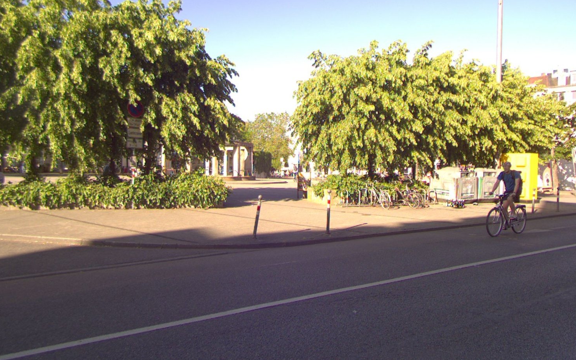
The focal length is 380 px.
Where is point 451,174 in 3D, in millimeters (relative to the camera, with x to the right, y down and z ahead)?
(7213, -258, 17226)

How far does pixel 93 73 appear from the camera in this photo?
12.4 metres

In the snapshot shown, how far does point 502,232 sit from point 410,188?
5.93 m

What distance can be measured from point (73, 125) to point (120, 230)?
5.86 m

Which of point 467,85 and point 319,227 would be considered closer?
point 319,227

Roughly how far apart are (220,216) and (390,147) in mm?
9126

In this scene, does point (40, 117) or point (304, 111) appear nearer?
point (40, 117)

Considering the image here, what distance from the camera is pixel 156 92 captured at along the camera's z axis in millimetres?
12902

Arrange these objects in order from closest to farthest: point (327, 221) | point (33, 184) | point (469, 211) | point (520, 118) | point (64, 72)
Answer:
point (327, 221) < point (64, 72) < point (33, 184) < point (469, 211) < point (520, 118)

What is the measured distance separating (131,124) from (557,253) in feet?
40.5

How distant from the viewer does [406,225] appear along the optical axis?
427 inches

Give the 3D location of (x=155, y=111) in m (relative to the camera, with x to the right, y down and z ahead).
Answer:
(-4.60, -2.29, 13.16)

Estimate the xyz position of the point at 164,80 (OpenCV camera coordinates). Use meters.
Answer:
(-4.35, -3.38, 13.33)

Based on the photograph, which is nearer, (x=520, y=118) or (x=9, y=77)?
(x=9, y=77)

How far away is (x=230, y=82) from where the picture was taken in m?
14.8

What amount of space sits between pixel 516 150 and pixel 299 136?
38.5ft

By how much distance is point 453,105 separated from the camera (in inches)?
723

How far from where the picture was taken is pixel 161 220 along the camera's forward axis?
10458 mm

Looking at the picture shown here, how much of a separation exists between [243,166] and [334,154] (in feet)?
69.5

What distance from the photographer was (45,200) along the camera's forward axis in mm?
12671

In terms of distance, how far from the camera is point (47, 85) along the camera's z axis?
11.1 meters

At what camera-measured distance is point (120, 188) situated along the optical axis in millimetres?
13096

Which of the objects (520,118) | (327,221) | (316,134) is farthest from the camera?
(520,118)
